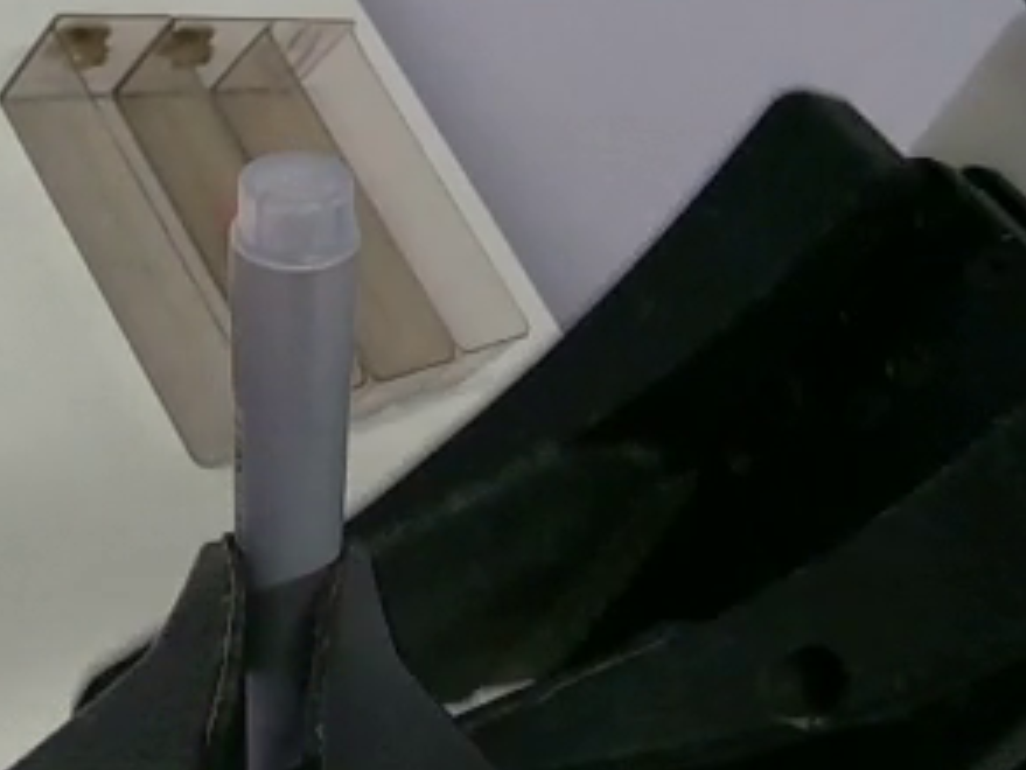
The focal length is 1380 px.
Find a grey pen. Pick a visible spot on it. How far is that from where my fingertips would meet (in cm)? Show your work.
Where the fingertips would meet: at (294, 567), depth ≈ 14.9 cm
Grey pen: at (295, 239), depth ≈ 12.0 cm
Ahead = object depth − fingertip depth = 12.0 − 14.9 = -2.9 cm
Right of the fingertips ≈ 0.1 cm
Down from the fingertips ≈ -3.2 cm
Total distance = √(ahead² + right² + down²) = √((-2.9)² + 0.1² + (-3.2)²) = 4.3 cm
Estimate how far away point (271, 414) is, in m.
0.13
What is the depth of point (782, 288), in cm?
16.4
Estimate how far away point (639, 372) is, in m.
0.17
